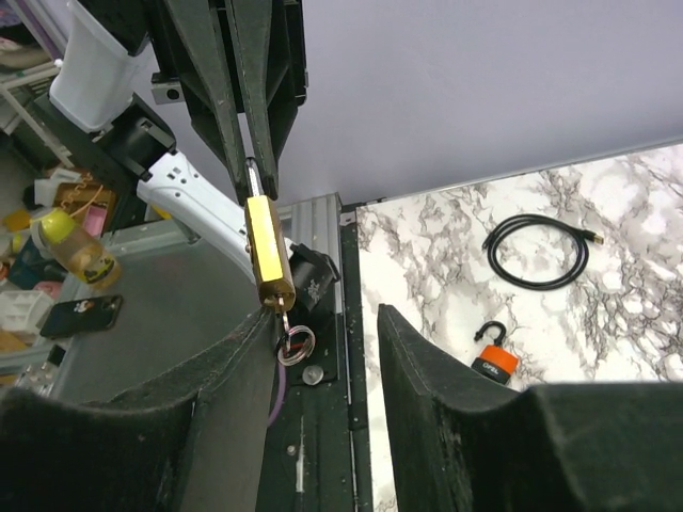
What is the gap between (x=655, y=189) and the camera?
0.650 m

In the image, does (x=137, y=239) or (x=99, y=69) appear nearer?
(x=99, y=69)

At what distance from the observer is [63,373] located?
70.1 cm

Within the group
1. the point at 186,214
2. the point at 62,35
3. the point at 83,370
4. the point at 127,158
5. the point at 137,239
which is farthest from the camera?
the point at 137,239

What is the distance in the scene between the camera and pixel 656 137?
758mm

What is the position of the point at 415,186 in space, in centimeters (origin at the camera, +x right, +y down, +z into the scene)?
(13.9, -14.1, 81.9)

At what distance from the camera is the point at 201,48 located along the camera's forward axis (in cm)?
15.7

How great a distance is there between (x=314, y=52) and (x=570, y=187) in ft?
1.535

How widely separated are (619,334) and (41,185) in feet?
7.902

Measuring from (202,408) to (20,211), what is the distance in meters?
2.850

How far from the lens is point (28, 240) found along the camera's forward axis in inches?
80.22

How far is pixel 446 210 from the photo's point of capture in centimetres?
73.0

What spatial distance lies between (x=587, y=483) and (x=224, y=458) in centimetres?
6.7

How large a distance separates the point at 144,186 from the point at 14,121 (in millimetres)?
2292

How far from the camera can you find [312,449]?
52.3 centimetres

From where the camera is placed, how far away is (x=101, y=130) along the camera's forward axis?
430mm

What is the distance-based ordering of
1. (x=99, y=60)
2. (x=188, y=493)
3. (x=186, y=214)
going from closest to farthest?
1. (x=188, y=493)
2. (x=99, y=60)
3. (x=186, y=214)

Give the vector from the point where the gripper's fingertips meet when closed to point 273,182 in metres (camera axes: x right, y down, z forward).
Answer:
(-0.021, -0.049, 0.013)

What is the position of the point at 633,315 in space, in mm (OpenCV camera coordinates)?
(371, 73, 531)

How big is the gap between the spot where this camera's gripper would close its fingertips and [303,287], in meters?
0.384

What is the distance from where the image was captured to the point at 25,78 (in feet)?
6.235

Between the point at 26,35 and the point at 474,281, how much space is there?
2173mm

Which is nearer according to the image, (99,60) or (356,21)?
(99,60)

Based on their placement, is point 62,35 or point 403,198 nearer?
point 62,35

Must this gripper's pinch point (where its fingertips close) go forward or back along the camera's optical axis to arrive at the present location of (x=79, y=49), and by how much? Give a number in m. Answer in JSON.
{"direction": "forward", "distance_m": 0.194}

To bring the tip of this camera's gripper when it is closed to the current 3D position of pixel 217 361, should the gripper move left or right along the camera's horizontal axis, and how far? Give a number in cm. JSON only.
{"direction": "left", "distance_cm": 2.2}

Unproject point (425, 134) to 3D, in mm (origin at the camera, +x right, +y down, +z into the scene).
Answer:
(142, -217, 735)
